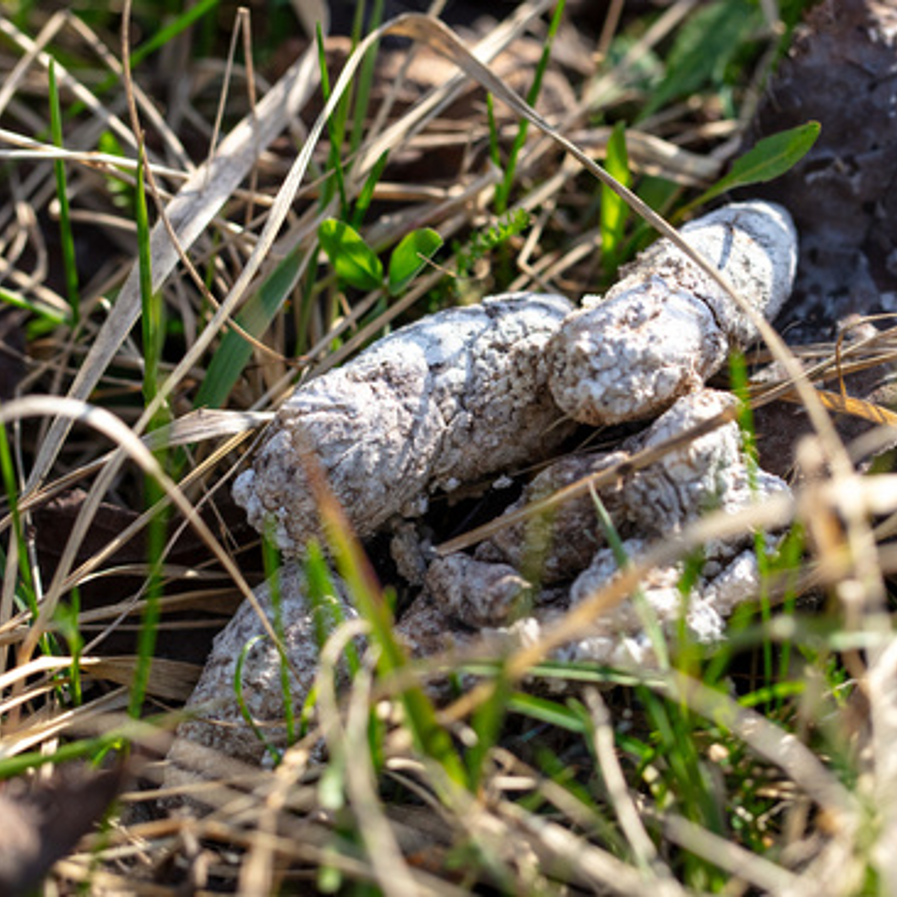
(1) What's the depth to the green grass blade at (388, 640)? I need it in cm. Roughly is fine.
Solution: Approx. 18 centimeters.
